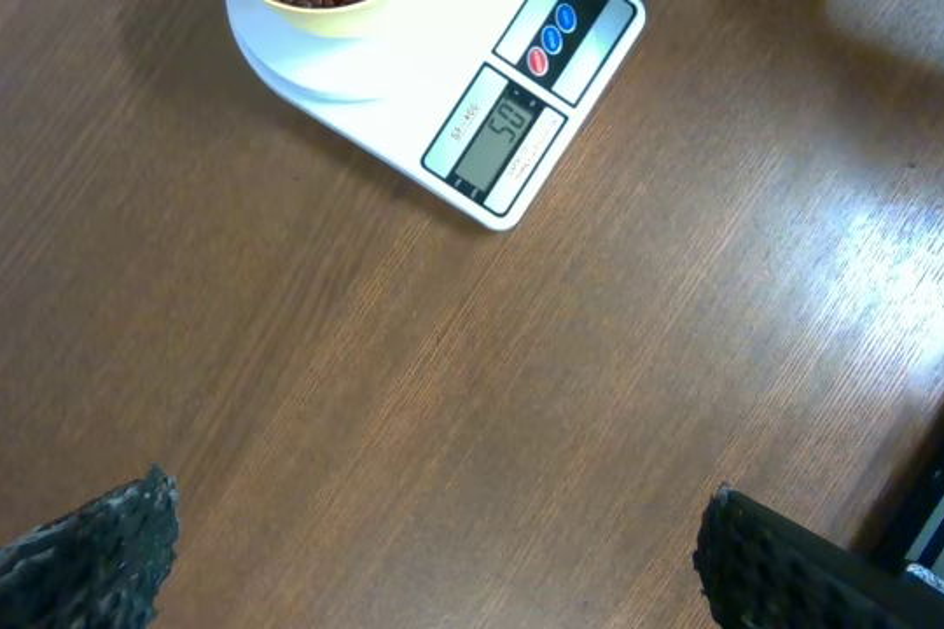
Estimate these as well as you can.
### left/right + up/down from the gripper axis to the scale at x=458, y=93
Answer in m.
0.007 m to the right; 0.045 m up

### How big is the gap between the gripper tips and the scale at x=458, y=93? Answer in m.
roughly 0.264 m

